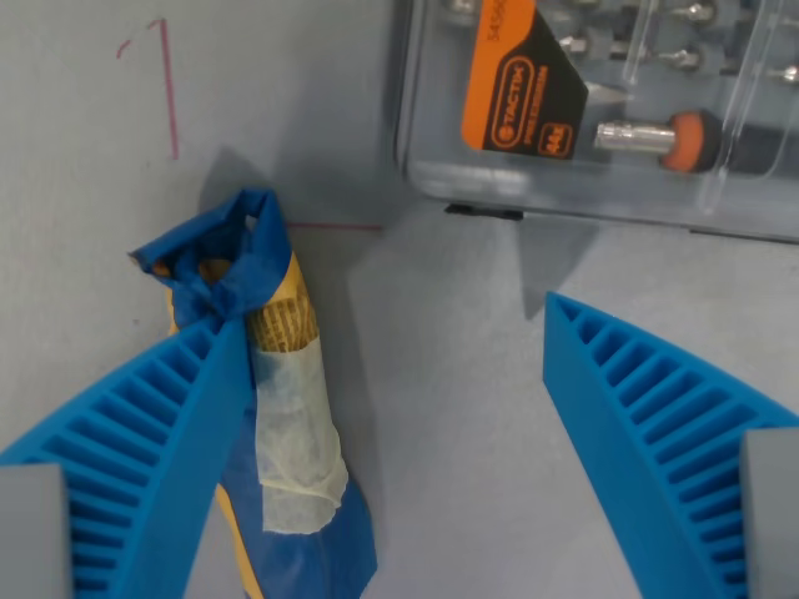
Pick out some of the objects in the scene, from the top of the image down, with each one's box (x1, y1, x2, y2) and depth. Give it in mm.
- clear plastic toolbox: [397, 0, 799, 240]; 166 mm
- metal screwdriver bit: [559, 36, 629, 60]; 158 mm
- metal screwdriver bit: [654, 49, 739, 75]; 162 mm
- orange and black screwdriver: [594, 110, 799, 175]; 168 mm

